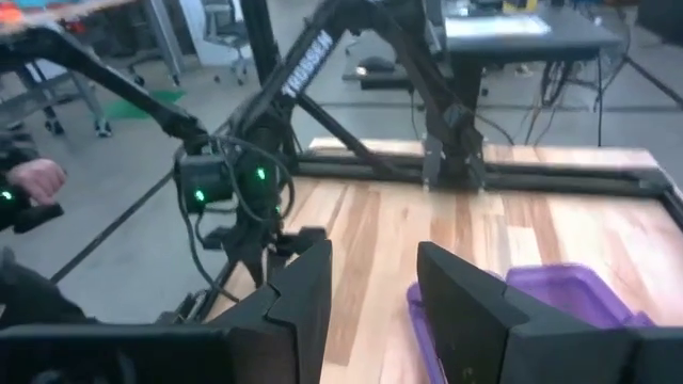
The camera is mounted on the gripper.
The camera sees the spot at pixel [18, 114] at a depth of 114.5 inches.
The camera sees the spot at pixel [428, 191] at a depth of 28.2 inches.
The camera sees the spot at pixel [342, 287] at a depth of 21.4 inches.
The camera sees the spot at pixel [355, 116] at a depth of 118.7 inches.
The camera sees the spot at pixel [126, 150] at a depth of 114.7 inches.
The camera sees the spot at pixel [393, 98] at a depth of 128.0 inches.
